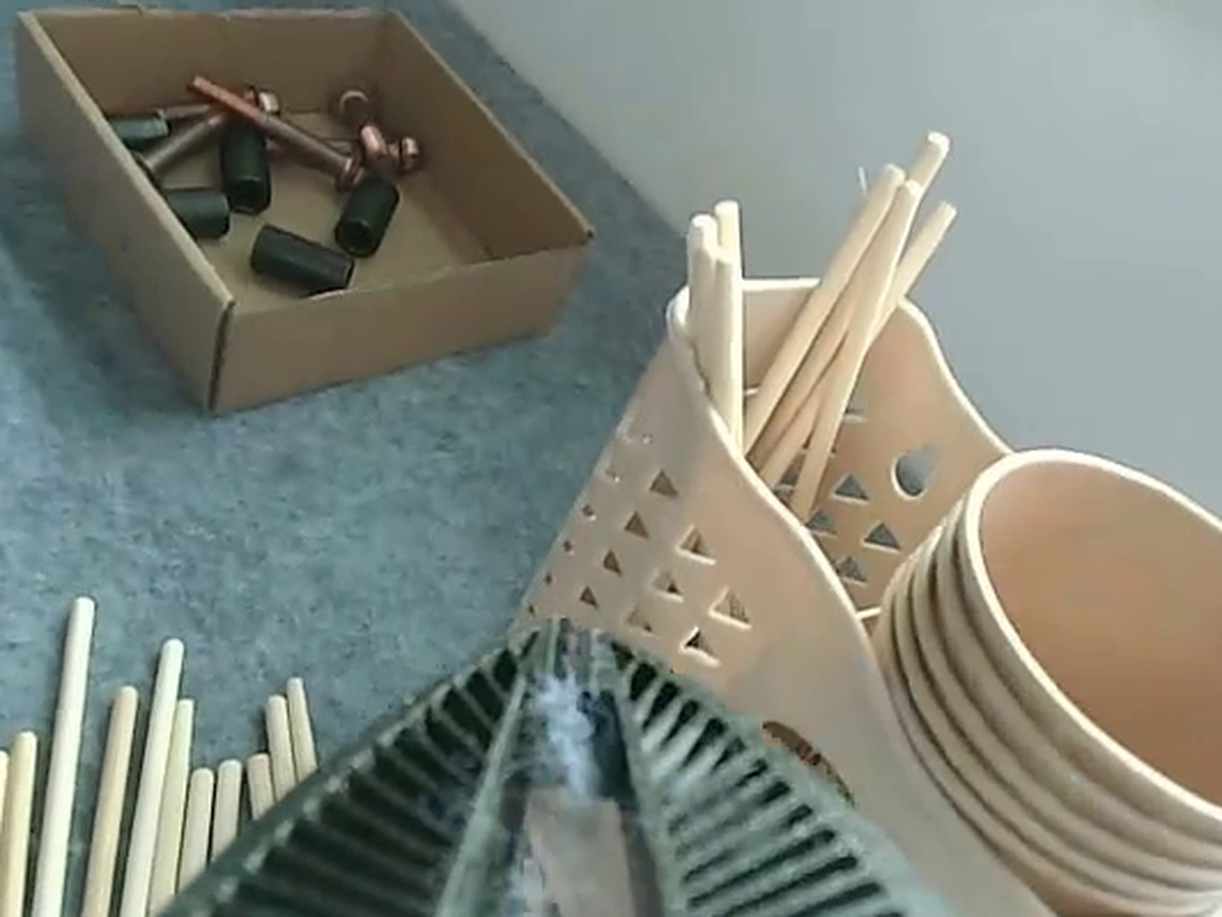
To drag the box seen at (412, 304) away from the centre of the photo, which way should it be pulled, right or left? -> Left
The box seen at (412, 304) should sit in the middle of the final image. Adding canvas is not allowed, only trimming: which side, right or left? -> Right
